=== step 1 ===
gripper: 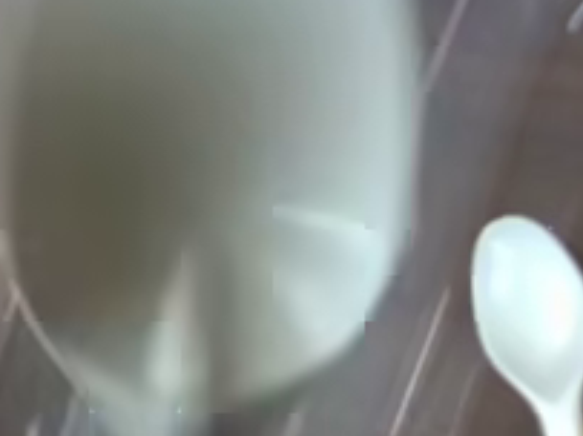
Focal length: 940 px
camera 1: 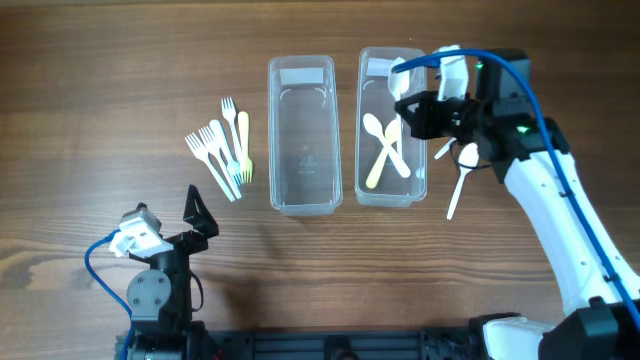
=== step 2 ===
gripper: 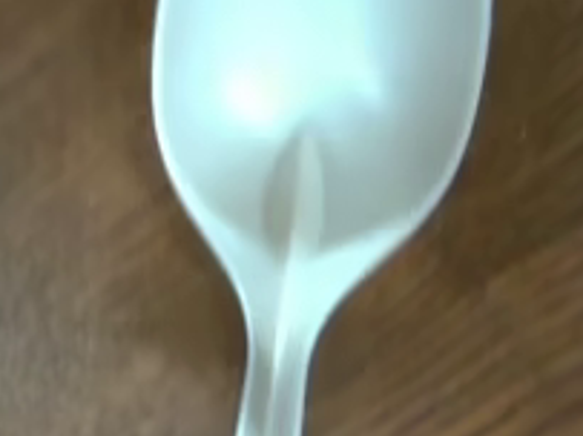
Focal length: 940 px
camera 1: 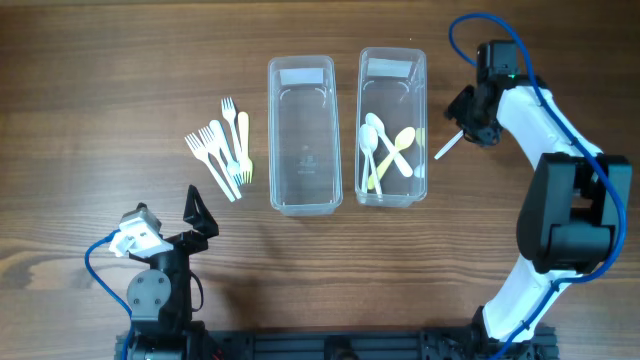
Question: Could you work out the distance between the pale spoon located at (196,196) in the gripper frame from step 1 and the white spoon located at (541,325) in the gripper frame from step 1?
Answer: 205mm

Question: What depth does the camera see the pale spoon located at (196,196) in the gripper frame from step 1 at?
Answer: 90mm

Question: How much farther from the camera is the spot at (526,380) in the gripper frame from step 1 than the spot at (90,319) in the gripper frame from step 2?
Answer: 148mm

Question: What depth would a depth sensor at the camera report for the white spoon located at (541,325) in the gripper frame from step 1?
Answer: 277mm

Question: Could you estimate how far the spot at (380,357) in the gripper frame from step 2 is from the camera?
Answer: 126mm

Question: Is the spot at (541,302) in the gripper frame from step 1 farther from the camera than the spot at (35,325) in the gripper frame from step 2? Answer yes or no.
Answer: Yes

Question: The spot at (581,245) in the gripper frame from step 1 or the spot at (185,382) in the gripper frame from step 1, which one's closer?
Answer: The spot at (185,382) in the gripper frame from step 1

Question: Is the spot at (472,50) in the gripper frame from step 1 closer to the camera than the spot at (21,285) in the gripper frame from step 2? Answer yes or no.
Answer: No

